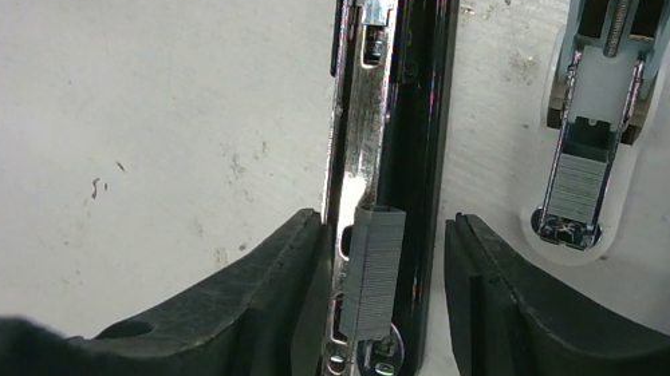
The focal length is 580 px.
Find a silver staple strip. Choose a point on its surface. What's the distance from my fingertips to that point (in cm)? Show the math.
Where the fingertips would meet: at (385, 221), depth ~ 14.9 cm
Silver staple strip: at (379, 225), depth ~ 15.6 cm
Ahead = object depth - fingertip depth = 15.6 - 14.9 = 0.7 cm
Right of the fingertips ~ -0.2 cm
Down from the fingertips ~ 0.2 cm
Straight-line distance = sqrt(ahead**2 + right**2 + down**2) = sqrt(0.7**2 + (-0.2)**2 + 0.2**2) = 0.8 cm
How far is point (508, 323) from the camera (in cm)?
7.9
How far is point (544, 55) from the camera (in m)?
0.169
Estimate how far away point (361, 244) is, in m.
0.154
